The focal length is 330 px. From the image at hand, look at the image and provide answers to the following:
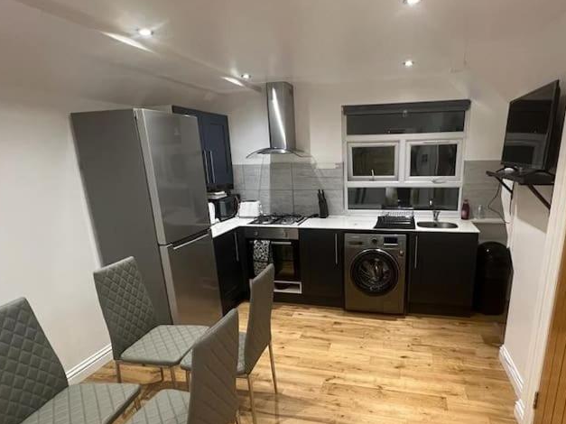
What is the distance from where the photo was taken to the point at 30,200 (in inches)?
96.7

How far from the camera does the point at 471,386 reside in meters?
2.02

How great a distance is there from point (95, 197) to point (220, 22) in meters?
1.62

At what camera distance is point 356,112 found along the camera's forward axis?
358 cm

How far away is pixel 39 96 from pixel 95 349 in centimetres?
188

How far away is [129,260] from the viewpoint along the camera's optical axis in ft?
7.34

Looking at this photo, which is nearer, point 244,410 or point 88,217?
point 244,410

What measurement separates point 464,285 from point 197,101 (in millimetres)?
3418

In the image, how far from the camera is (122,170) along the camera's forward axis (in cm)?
263

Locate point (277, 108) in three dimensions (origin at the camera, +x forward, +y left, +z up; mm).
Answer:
(3658, 15, 1067)

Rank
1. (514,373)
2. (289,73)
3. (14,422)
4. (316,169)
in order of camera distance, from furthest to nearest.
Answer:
1. (316,169)
2. (289,73)
3. (514,373)
4. (14,422)

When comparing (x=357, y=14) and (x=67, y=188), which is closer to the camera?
(x=357, y=14)

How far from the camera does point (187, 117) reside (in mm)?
2912

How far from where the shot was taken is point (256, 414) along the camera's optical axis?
204 centimetres

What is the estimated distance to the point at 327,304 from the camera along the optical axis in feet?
11.3

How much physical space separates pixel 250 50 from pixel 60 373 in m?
2.30

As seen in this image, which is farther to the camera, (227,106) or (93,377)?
(227,106)

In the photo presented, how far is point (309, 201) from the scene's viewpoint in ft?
12.8

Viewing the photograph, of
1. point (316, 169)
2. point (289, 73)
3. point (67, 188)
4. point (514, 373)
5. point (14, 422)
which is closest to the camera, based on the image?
point (14, 422)

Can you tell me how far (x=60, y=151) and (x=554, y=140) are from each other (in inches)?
124

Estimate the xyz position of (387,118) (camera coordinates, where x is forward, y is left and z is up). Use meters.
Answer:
(3.54, -1.16, 0.99)

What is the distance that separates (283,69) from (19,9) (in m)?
1.79

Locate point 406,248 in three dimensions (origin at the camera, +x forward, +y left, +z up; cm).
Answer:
(298, -119, -35)
